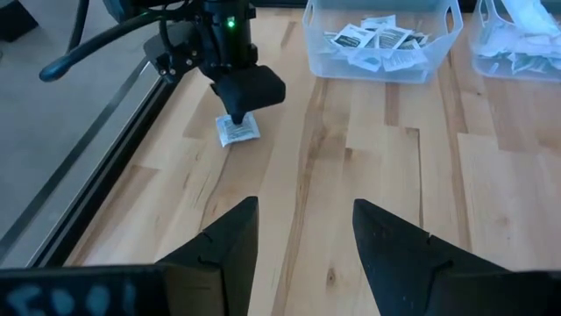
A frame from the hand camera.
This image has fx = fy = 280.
Give the depth of the small white packet seen at x=237, y=130 relative to the camera. Answer in a sentence.
It's 377 mm away.

How far into the scene is the point at x=487, y=267, counting from the camera? Tell me briefly.
Approximately 60 mm.

Compute the depth of the point at x=379, y=75 in camera coordinates. Answer in a sentence.
It's 403 mm away.

What depth would a depth sensor at the camera report for the point at x=60, y=173? Answer in a sentence.
It's roughly 1489 mm from the lens.

Need depth of the point at x=35, y=112 from the camera. Tell me briefly.
Estimated at 1769 mm.

